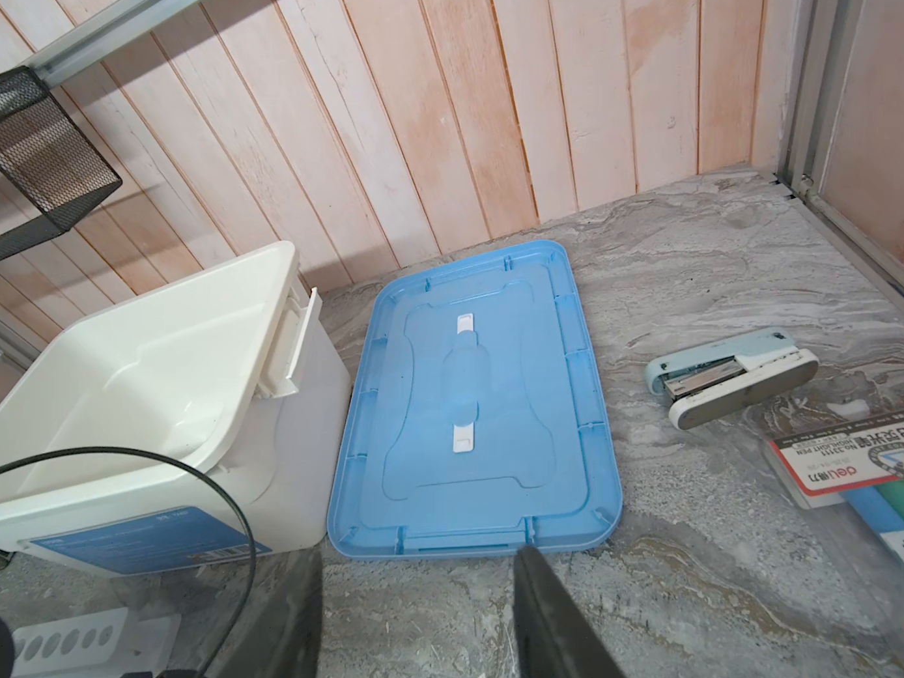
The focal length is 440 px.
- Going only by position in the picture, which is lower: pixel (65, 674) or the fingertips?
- In the picture, pixel (65, 674) appears lower than the fingertips.
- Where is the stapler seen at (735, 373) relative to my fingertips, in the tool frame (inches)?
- The gripper should go 9.6 inches to the right, 3.6 inches down and 8.3 inches forward.
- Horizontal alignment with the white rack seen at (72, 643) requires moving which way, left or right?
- Going by the photo, left.
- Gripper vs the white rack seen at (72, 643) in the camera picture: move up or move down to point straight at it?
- Shift down.
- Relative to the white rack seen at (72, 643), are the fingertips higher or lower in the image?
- In the image, the fingertips appear higher than the white rack seen at (72, 643).
